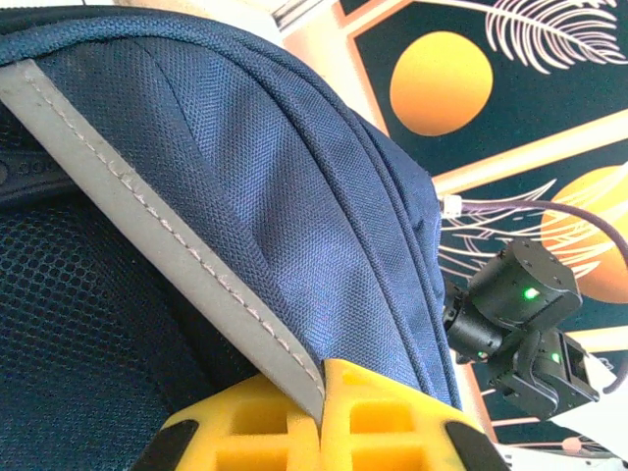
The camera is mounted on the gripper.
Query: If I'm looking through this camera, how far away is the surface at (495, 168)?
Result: 69.6 cm
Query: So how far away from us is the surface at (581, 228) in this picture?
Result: 65.4 cm
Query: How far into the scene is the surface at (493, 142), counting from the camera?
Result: 68.7 cm
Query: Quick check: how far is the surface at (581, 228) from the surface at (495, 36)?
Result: 35.4 cm
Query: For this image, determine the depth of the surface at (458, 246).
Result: 76.3 cm
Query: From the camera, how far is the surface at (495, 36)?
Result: 64.2 cm
